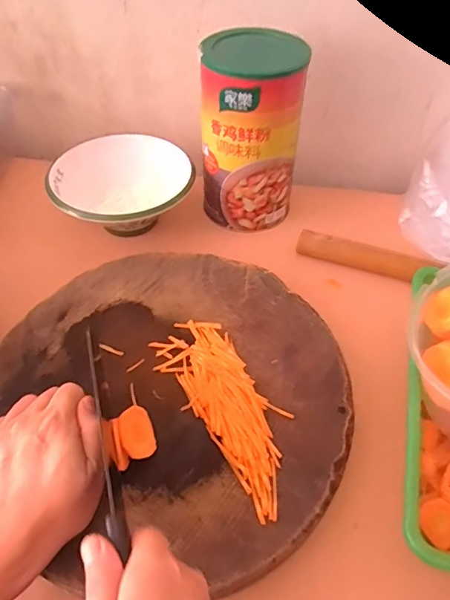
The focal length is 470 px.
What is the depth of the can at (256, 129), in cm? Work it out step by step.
Endpoints: (254, 28), (254, 231)
True span ≈ 26.3 cm
Span in the image = 231 − 28 = 203 px
Distance from the camera = focal length × true span / span in the image = 470 × 26.3 / 203 = 60.9 cm
